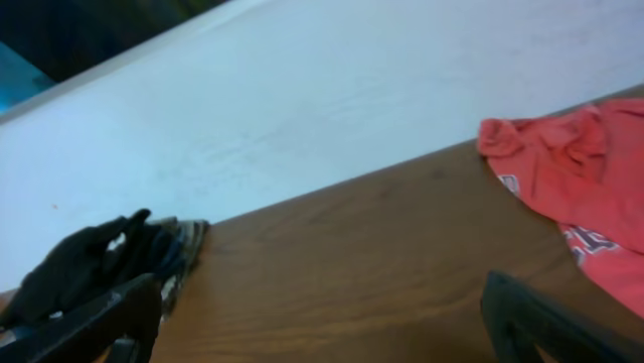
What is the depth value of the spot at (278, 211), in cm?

65.6

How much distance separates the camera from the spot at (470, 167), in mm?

532

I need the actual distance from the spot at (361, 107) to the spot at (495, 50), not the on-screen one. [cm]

23.4

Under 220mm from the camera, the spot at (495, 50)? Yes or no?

No

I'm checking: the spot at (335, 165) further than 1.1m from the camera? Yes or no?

No

